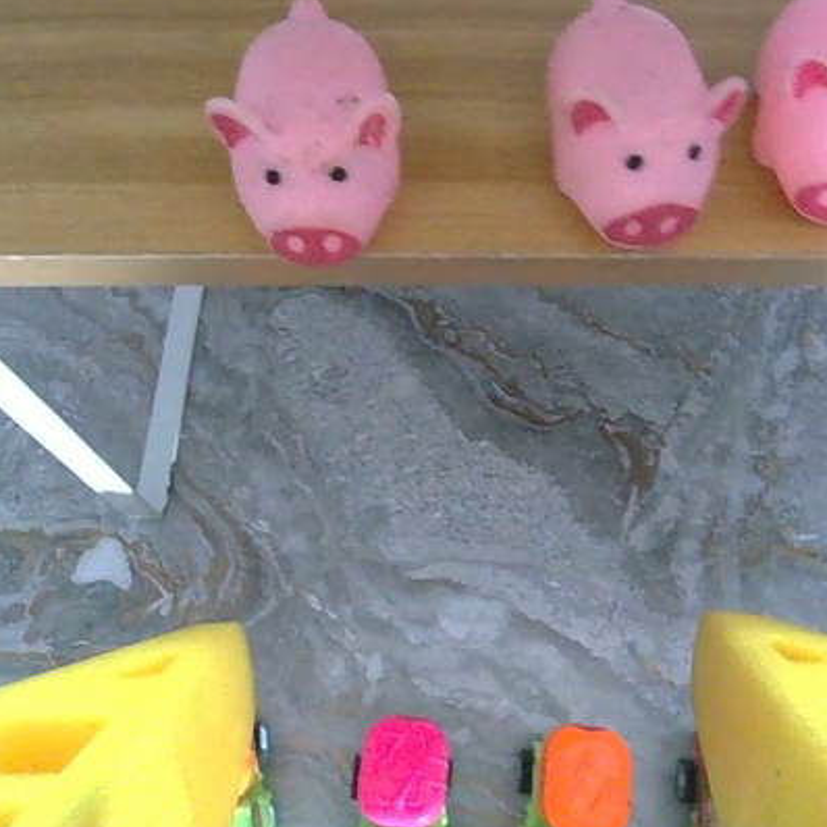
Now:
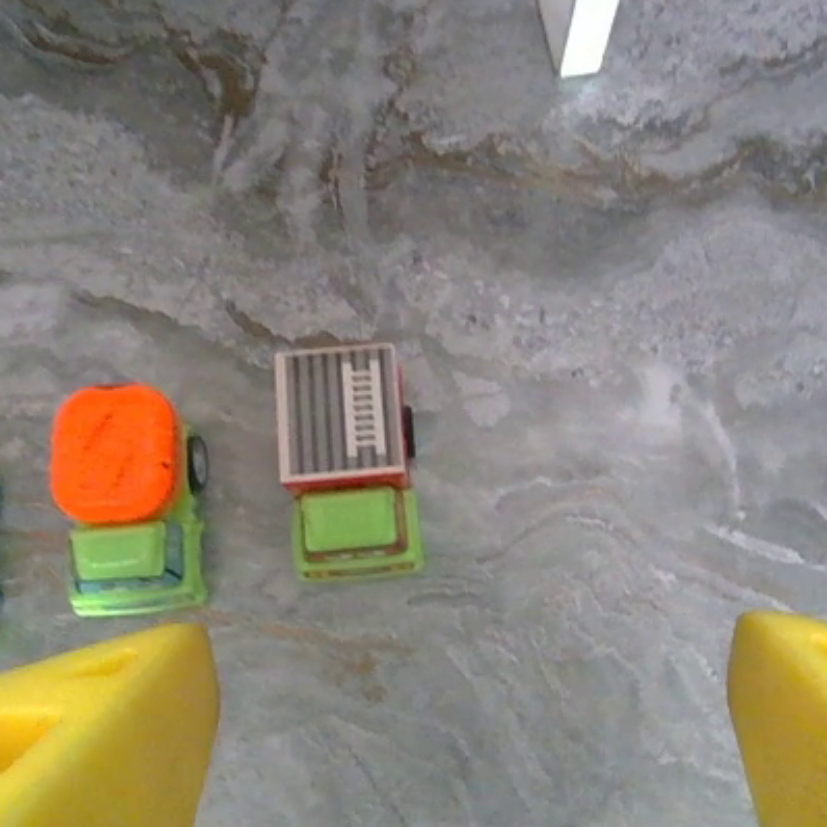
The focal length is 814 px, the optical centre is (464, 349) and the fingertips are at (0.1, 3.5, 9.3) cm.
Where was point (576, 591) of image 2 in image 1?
out of view
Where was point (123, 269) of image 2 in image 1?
[551, 599]
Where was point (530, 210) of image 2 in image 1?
out of view
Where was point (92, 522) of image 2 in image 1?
out of view
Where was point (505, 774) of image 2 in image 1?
out of view
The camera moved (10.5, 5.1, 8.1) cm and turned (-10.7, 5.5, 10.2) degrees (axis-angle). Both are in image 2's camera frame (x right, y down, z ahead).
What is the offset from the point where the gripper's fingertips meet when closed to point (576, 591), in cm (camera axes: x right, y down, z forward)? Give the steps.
Same point in image 1: out of view, so can't triangulate
Estimated depth ≈ 19.7 cm
Right of the camera = (x − centre x) × depth / focal length = (576 − 464) × 19.7 / 814 = 2.7 cm
Down from the camera = (y − centre y) × depth / focal length = (591 − 349) × 19.7 / 814 = 5.9 cm
From the fingertips = (right, down, depth) − fingertips = (2.7, 5.9, 19.7) − (0.1, 3.5, 9.3) = (2.6, 2.4, 10.4) cm
Between the fingers? no
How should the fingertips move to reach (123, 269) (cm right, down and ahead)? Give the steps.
Same point in image 1: (551, 599)
Lens distortion: small
Corrected for the turn = (551, 599) rotated by (10.7, -5.5, -10.2) degrees = (499, 428)
Disparity in x = 499 − 123 = 376 px
Pixels from centre = 499 − 464 = 35 px
Depth = (focal length × move right − pixels from centre × move ahead) / disparity = (814 × 10.5 − 35 × 8.1) / 376 = (8547 − 283.5) / 376 = 8263.5 / 376 = 22.0 cm
Right of the camera = (x − centre x) × depth / focal length = (123 − 464) × 22.0 / 814 = -9.2 cm
Down from the camera = (y − centre y) × depth / focal length = (269 − 349) × 22.0 / 814 = -2.2 cm
From the fingertips = (right, down, depth) − fingertips = (-9.2, -2.2, 22.0) − (0.1, 3.5, 9.3) = (-9.3, -5.7, 12.7) cm
Between the fingers? no
